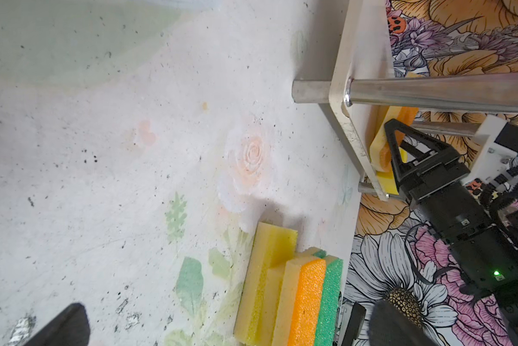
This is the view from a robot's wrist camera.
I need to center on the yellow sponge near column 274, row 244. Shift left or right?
right

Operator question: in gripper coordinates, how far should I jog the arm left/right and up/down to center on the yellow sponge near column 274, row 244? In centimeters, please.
4.4 to the right, 12.8 down

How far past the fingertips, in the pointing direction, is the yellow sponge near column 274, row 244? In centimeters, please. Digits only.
17.2

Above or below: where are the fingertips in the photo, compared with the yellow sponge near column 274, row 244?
below

